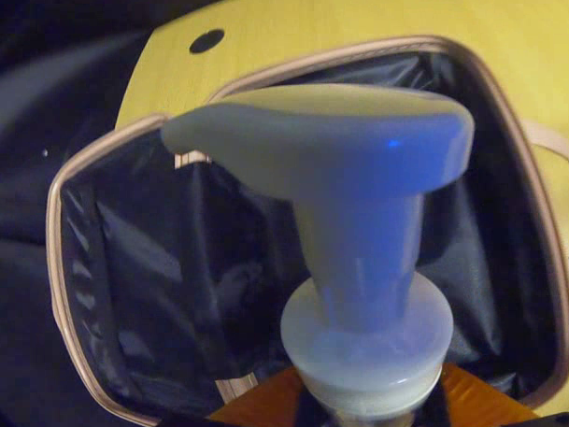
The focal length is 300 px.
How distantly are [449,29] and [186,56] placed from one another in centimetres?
34.6

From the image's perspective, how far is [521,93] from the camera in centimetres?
20.9

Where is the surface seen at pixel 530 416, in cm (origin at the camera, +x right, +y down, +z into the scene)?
(7.3, 7.9, 5.2)

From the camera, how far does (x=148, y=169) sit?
0.25 meters

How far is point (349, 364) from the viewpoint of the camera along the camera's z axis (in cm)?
7.2

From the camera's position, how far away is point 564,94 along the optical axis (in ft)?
0.62

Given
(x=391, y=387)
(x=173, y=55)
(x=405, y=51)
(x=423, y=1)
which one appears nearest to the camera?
(x=391, y=387)

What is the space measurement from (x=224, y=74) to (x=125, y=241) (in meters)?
0.24

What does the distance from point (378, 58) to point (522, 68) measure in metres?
0.18

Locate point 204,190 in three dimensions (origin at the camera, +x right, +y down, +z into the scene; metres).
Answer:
(-0.060, -0.019, 0.217)

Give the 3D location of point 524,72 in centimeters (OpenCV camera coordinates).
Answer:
(23.3, -18.0, 21.0)

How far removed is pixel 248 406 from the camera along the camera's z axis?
9.3cm

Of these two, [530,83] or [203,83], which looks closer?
[530,83]

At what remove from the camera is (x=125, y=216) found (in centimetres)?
24.8

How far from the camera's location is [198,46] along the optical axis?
1.183ft

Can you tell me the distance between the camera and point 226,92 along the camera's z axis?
0.22 meters

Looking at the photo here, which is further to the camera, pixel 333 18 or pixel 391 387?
pixel 333 18

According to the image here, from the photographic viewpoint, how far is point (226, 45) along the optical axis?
1.117 ft

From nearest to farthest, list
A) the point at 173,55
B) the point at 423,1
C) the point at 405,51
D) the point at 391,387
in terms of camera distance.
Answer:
the point at 391,387
the point at 405,51
the point at 423,1
the point at 173,55

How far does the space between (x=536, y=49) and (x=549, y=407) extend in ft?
1.50

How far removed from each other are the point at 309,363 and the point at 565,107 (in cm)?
34.0

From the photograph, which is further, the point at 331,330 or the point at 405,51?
the point at 405,51

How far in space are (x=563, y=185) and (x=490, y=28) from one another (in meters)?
0.23
